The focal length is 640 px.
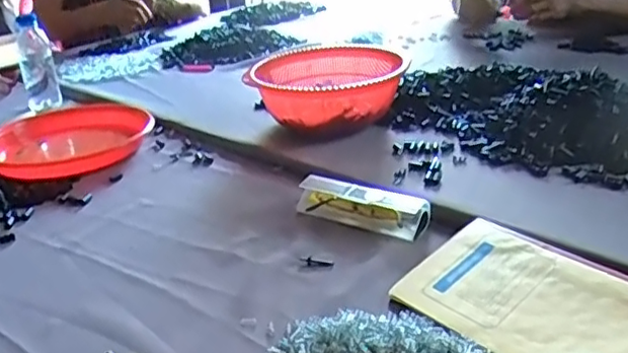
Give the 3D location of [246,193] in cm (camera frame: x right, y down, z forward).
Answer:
(-8.8, 2.2, 83.4)

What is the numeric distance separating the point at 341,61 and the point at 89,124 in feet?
1.465

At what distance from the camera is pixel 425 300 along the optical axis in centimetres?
57.6

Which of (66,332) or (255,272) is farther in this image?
(255,272)

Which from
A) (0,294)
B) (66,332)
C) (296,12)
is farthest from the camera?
(296,12)

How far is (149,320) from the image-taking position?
0.600 m

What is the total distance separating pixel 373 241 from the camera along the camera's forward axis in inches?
27.32

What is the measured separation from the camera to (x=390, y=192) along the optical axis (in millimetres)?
719

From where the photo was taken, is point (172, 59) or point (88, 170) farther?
point (172, 59)

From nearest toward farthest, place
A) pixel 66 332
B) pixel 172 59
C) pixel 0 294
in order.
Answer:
pixel 66 332 → pixel 0 294 → pixel 172 59

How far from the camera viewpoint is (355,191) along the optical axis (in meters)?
0.748

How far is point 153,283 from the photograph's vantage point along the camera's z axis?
2.167 feet

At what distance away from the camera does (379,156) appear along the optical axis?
0.884 metres

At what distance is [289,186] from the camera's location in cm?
82.6

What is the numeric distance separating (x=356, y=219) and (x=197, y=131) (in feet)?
1.328

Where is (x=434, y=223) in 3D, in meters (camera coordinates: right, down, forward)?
(0.138, 0.054, 0.729)

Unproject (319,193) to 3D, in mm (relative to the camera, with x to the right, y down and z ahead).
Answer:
(7, 20, 763)

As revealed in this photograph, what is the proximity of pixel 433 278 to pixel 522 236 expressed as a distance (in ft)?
0.345

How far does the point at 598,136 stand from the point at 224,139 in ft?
1.760

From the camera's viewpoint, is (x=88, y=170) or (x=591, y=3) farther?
(x=591, y=3)

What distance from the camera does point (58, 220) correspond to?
803 millimetres

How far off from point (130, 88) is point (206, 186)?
51.4 centimetres

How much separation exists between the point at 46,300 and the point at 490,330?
1.432ft
